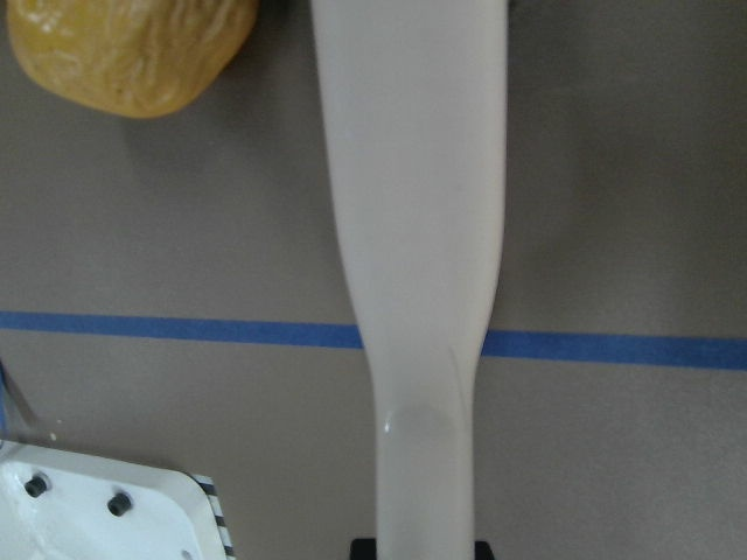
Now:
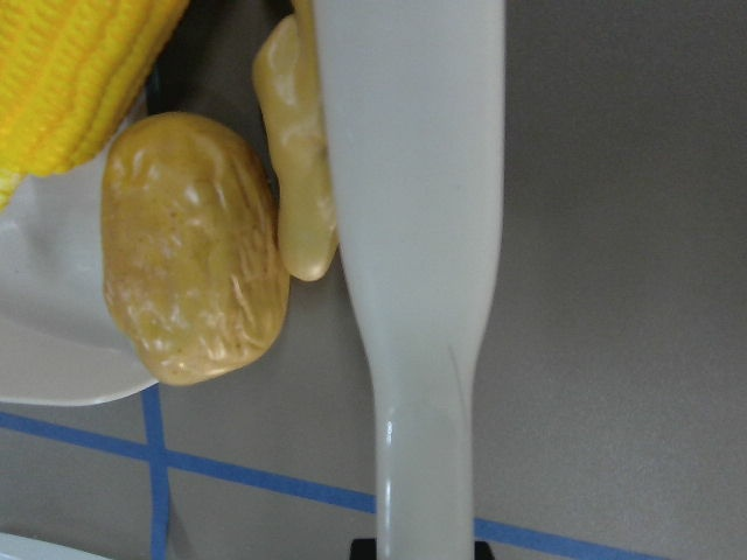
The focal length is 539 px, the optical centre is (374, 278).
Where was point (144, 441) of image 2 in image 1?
out of view
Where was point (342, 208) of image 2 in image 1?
moved
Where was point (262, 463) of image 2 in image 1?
[43, 304]
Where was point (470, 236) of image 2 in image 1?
moved
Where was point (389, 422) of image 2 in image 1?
moved
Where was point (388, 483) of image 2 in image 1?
moved
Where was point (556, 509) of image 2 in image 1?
[266, 291]
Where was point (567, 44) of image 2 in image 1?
out of view
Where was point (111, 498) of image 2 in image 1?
out of view
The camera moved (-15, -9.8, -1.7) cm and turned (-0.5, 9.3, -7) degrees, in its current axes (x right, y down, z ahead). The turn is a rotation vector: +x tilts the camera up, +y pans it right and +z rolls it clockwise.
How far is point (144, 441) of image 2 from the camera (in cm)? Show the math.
Match in image 1: out of view, so can't triangulate
Estimated depth ≈ 26.5 cm
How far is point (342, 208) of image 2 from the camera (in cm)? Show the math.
Match in image 1: it moved, so can't triangulate
Estimated depth ≈ 13.1 cm
